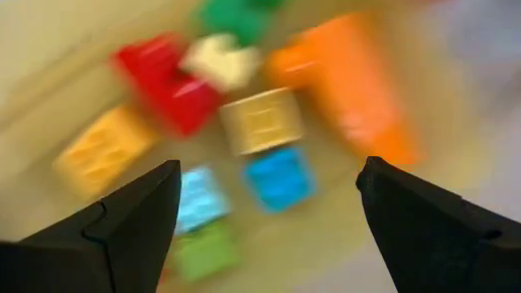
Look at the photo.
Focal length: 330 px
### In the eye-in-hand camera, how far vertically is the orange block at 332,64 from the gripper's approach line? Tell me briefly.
Shift 1.9cm up to line up.

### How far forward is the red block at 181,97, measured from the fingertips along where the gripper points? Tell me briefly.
8.5cm or so.

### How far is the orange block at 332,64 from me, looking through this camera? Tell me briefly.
It's roughly 18.7cm from the lens.

